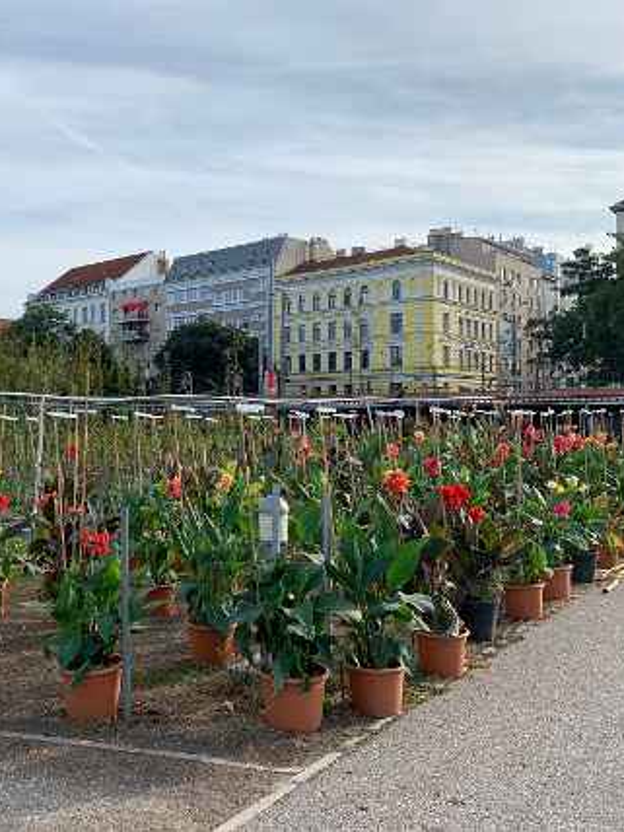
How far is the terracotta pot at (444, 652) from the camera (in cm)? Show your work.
Opposite edges: (416, 652), (468, 652)
Physical size ≈ 28.9 cm
Size in pixels = 468 − 416 = 52 px
Focal length ≈ 950 px
Distance = focal length × physical size ÷ size in pixels = 950 × 28.9 ÷ 52 = 528.0 cm
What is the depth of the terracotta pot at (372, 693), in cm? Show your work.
Opposite edges: (347, 683), (405, 683)
Physical size ≈ 28.0 cm
Size in pixels = 405 − 347 = 58 px
Distance = focal length × physical size ÷ size in pixels = 950 × 28.0 ÷ 58 = 458.6 cm
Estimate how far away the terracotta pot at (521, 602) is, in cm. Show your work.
Opposite edges: (503, 602), (543, 602)
Physical size ≈ 29.0 cm
Size in pixels = 543 − 503 = 40 px
Distance = focal length × physical size ÷ size in pixels = 950 × 29.0 ÷ 40 = 688.8 cm
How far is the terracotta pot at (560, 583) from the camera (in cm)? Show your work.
Opposite edges: (559, 566), (559, 601)
Physical size ≈ 27.9 cm
Size in pixels = 601 − 566 = 35 px
Distance = focal length × physical size ÷ size in pixels = 950 × 27.9 ÷ 35 = 757.3 cm
